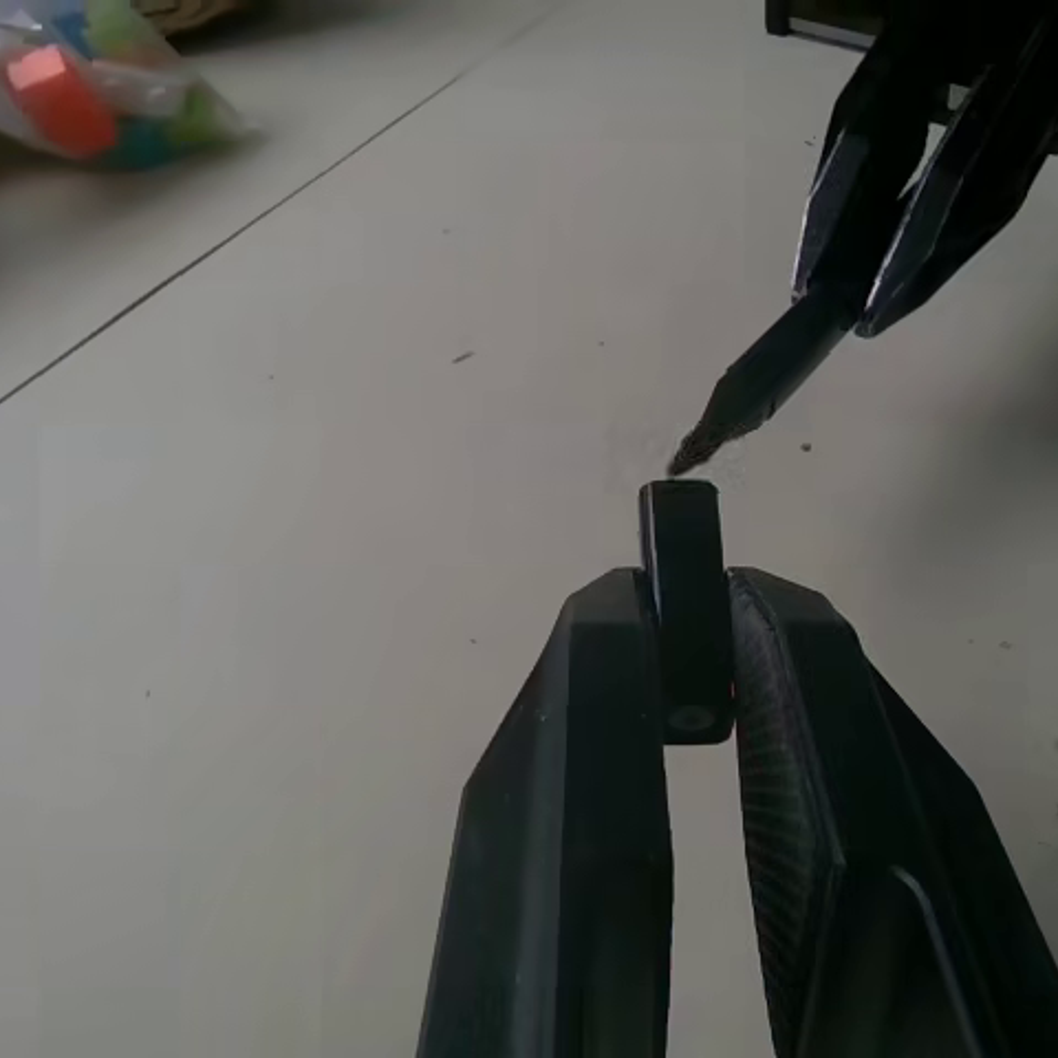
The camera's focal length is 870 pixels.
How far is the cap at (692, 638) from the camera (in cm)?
10.1
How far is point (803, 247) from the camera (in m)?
0.161
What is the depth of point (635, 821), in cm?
6.1
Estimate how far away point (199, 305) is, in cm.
23.7
